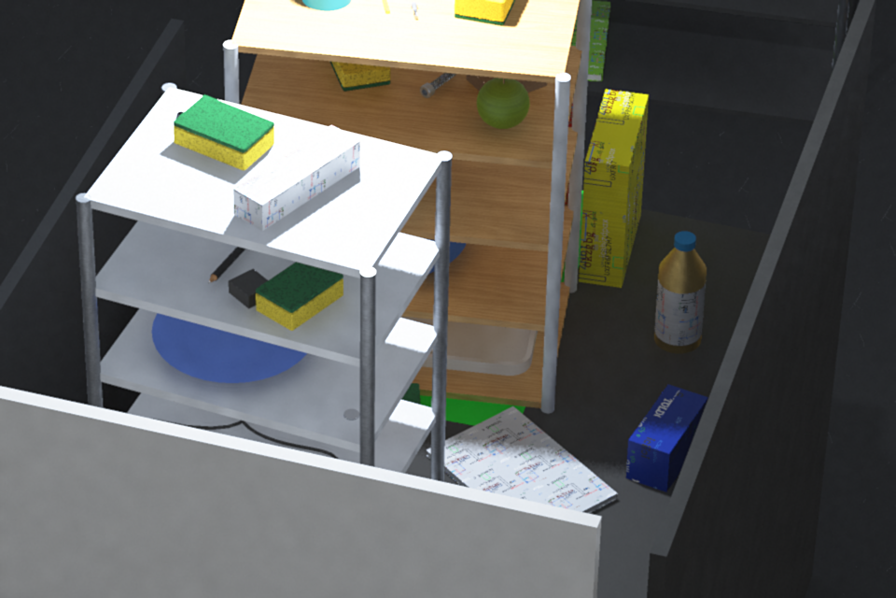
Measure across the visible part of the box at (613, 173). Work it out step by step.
True span ≈ 28.3 cm
Edge pixels: (606, 285), (619, 90)
Span in the image = sqrt((619 - 606)^2 + (285 - 90)^2) = 195 px
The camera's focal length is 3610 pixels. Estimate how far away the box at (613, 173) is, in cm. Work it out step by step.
Depth = focal length * true span / span in the image = 3610 * 28.3 / 195 = 523.9 cm
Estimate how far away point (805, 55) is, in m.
6.858
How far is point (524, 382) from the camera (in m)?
5.059
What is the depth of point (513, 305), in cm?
497.2
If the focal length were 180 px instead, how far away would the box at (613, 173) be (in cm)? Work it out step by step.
Depth = focal length * true span / span in the image = 180 * 28.3 / 195 = 26.1 cm
